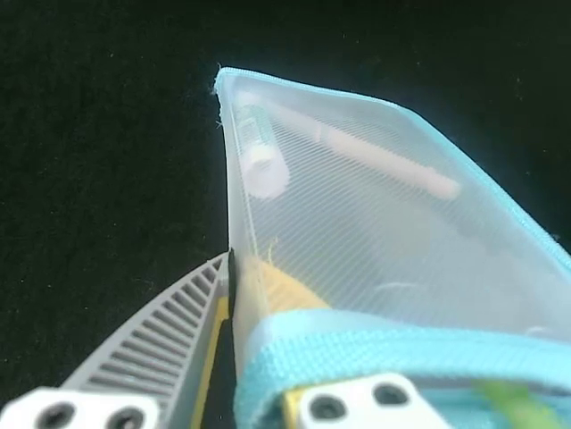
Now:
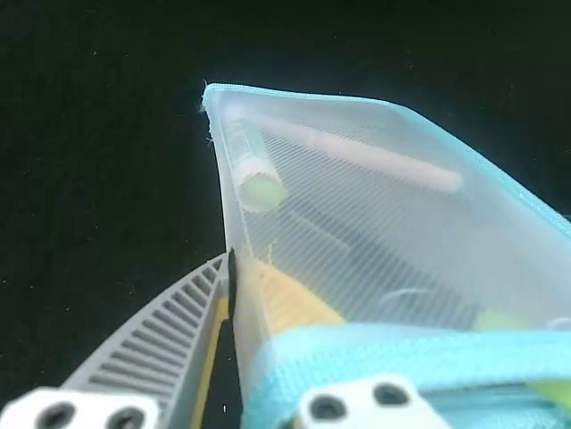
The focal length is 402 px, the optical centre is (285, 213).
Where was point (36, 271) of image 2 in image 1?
[54, 269]
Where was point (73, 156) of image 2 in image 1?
[91, 155]
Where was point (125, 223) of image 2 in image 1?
[143, 220]
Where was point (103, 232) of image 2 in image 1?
[122, 229]
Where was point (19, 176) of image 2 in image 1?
[37, 176]
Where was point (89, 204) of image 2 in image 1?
[107, 201]
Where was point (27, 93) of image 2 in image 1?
[45, 95]
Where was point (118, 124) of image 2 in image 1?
[135, 123]
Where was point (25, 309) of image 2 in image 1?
[43, 309]
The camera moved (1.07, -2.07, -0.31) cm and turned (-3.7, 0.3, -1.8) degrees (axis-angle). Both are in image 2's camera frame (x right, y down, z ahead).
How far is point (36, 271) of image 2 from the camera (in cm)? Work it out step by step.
Same point in image 1: (54, 269)
Lens distortion: small
With the camera's turn undone = (54, 269) rotated by (3.7, -0.3, 1.8) degrees = (51, 236)
Disparity in y = 236 - 271 = -35 px
Pixels from centre = 236 - 213 = 23 px
Depth = (focal length · move down - pixels from centre · move ahead) / disparity = (402 · (-2.07) - 23 · (-0.31)) / (-35) = (-832.14 - (-7.13)) / (-35) = -825.01 / (-35) = 23.6 cm
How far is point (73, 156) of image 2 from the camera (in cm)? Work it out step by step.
Same point in image 1: (91, 155)
Lens distortion: small
With the camera's turn undone = (91, 155) rotated by (3.7, -0.3, 1.8) degrees = (88, 122)
Disparity in y = 122 - 156 = -34 px
Pixels from centre = 122 - 213 = -91 px
Depth = (focal length · move down - pixels from centre · move ahead) / disparity = (402 · (-2.07) - (-91) · (-0.31)) / (-34) = (-832.14 - 28.21) / (-34) = -860.35 / (-34) = 25.3 cm
